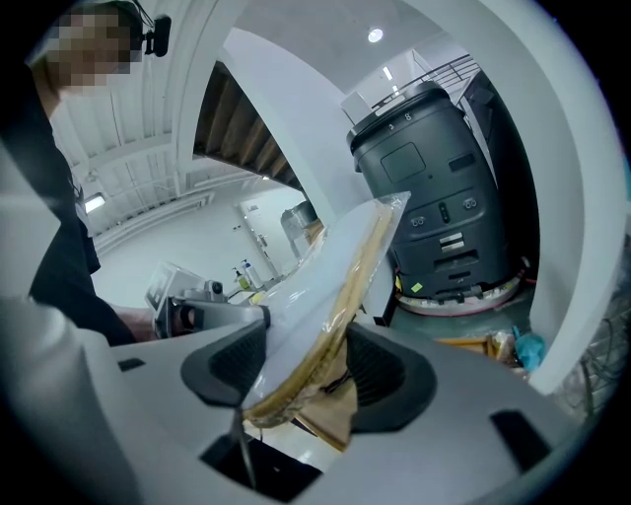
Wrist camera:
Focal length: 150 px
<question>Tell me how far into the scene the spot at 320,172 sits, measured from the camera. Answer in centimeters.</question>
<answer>68.2 centimeters</answer>
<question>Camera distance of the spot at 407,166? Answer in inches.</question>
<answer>19.1 inches</answer>
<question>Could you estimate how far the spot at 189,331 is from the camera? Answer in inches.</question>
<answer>5.4 inches</answer>
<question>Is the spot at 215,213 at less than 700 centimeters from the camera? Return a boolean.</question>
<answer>true</answer>
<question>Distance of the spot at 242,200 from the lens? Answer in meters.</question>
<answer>3.345 meters</answer>
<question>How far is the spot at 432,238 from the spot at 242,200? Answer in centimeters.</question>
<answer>373.8 centimeters</answer>
